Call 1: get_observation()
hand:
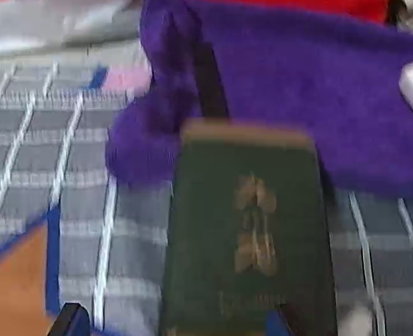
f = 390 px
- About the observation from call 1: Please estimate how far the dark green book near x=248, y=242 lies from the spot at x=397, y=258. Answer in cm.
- Around 13.7 cm, point to point.
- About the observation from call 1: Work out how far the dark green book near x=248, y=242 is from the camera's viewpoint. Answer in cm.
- I'd say 17.3 cm.
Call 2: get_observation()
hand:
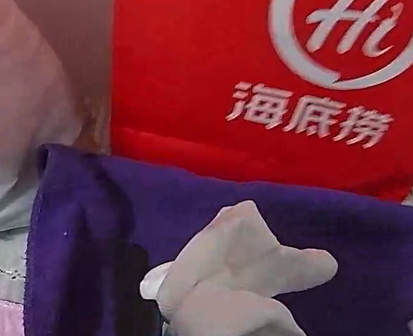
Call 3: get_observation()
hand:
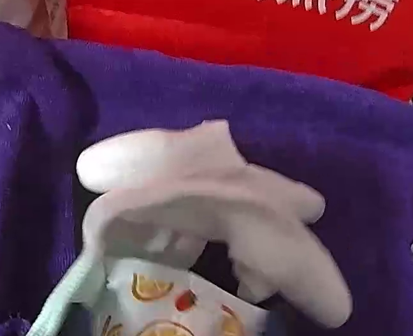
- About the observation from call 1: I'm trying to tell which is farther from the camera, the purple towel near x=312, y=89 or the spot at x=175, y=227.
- It's the purple towel near x=312, y=89.
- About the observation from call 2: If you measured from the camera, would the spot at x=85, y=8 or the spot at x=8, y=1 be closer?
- Pretty sure it's the spot at x=8, y=1.
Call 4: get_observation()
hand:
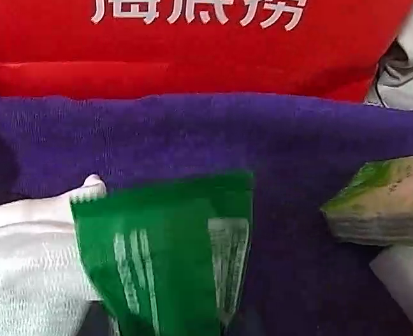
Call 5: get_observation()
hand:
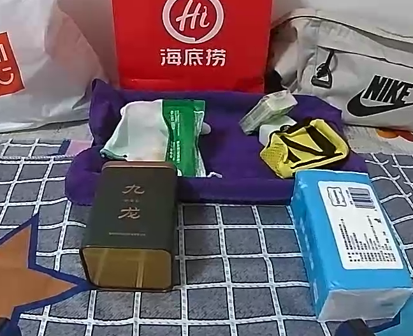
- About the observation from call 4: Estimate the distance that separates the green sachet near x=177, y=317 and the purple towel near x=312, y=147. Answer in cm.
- approx 14.5 cm
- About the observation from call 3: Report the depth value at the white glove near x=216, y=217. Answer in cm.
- The camera is 12.2 cm from the white glove near x=216, y=217.
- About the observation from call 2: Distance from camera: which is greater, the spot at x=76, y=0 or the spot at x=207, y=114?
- Looks like the spot at x=76, y=0.
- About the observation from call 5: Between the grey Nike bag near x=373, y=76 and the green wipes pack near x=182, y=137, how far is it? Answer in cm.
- About 33.0 cm.
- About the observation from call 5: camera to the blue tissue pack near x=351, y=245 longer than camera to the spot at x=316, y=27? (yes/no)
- no
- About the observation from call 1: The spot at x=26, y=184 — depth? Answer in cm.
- I'd estimate 25.9 cm.
